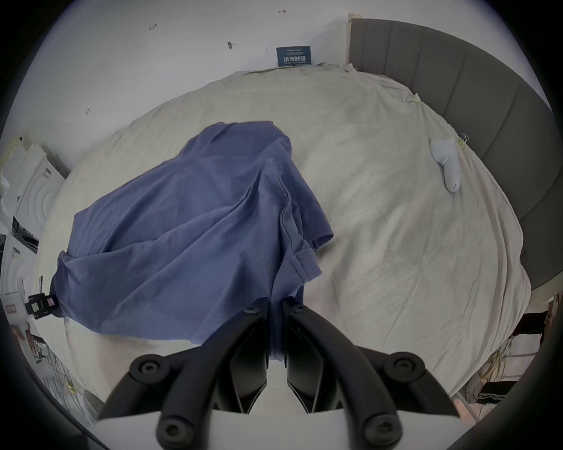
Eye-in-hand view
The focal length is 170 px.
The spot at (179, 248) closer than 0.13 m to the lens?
no
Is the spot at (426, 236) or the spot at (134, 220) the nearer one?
spot at (426, 236)
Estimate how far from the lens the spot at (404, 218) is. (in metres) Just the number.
0.186
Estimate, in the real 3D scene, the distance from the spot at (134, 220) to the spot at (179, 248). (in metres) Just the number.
0.121
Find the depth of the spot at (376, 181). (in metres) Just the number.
0.211
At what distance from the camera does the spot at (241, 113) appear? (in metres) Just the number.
0.328
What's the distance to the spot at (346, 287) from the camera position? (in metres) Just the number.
0.163
